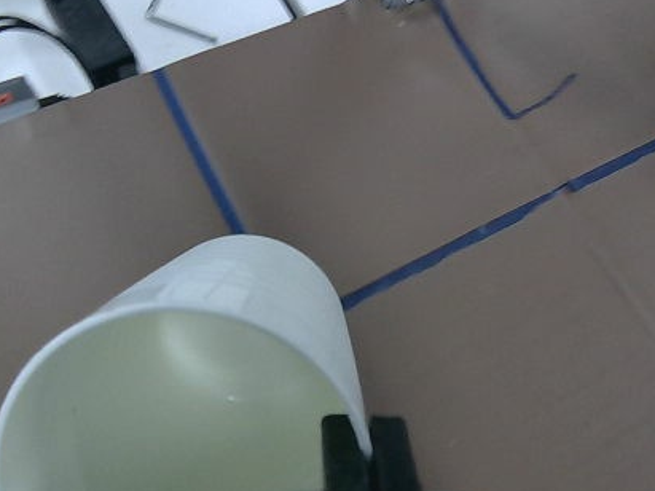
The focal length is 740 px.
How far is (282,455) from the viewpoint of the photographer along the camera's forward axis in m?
0.201

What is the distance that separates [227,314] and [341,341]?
0.129ft

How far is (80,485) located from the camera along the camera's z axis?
0.173m

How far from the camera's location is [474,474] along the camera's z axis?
49.3cm

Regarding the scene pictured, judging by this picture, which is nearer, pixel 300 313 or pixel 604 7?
pixel 300 313

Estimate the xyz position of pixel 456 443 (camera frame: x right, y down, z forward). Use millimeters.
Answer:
(85, 131, 500)

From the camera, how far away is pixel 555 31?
657 millimetres

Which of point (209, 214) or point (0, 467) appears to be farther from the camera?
point (209, 214)

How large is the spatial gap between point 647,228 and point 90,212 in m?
0.428

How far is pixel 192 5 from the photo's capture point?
27.85 inches

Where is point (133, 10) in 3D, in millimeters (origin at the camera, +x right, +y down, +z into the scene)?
(-187, -226, 695)

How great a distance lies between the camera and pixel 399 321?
52.8cm

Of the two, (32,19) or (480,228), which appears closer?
(480,228)

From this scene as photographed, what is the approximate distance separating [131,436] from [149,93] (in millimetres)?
428

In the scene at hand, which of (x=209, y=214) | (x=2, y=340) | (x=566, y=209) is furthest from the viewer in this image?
(x=566, y=209)

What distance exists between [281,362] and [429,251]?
34.8 cm

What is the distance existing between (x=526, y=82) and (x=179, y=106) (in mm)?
294

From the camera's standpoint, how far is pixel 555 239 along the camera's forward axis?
0.572 m

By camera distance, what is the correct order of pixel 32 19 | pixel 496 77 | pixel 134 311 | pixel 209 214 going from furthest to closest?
pixel 32 19, pixel 496 77, pixel 209 214, pixel 134 311

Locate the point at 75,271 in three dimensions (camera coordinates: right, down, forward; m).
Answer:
(-0.174, 0.018, 0.510)

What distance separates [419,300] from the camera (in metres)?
0.537

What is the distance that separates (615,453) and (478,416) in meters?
0.096

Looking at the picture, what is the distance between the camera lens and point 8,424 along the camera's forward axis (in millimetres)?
155
